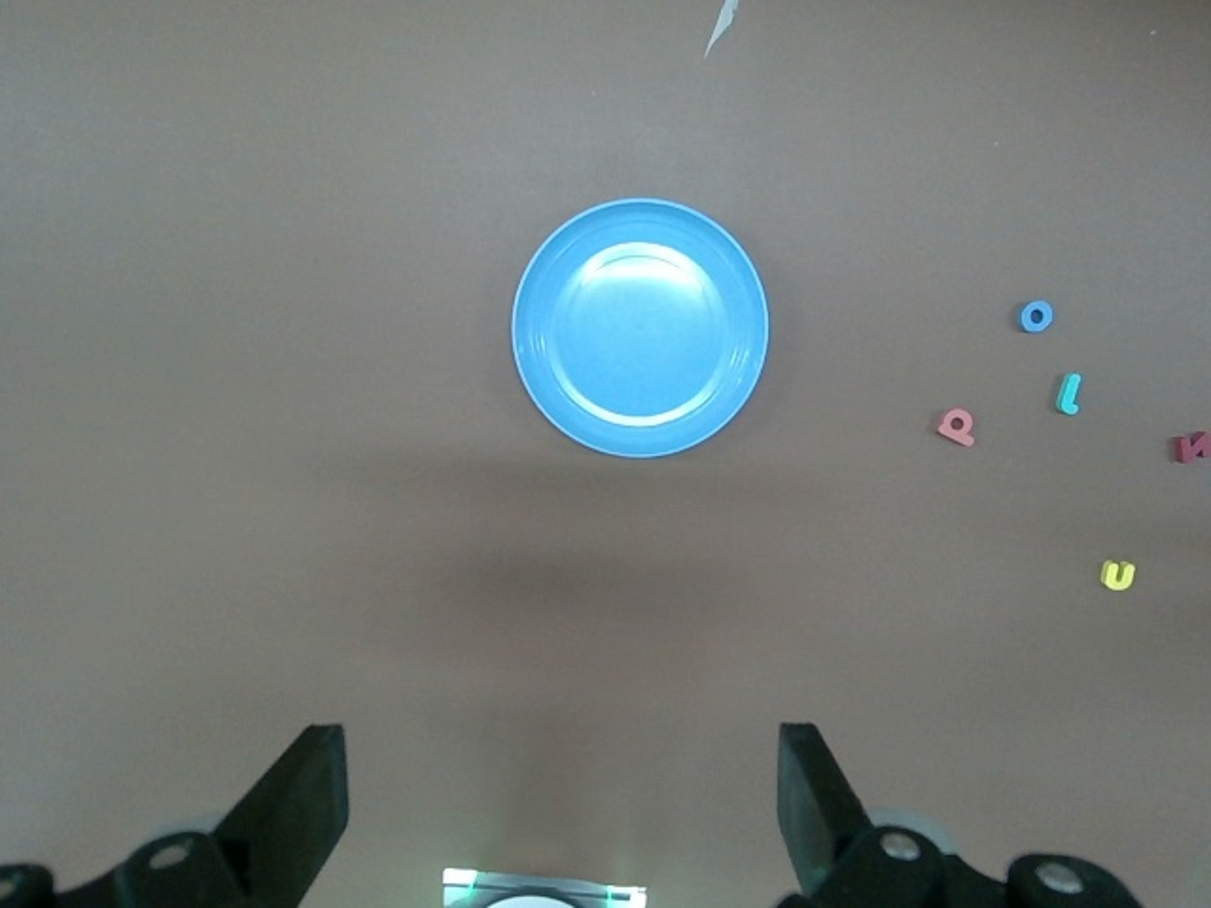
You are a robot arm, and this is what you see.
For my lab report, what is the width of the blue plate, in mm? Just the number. 196
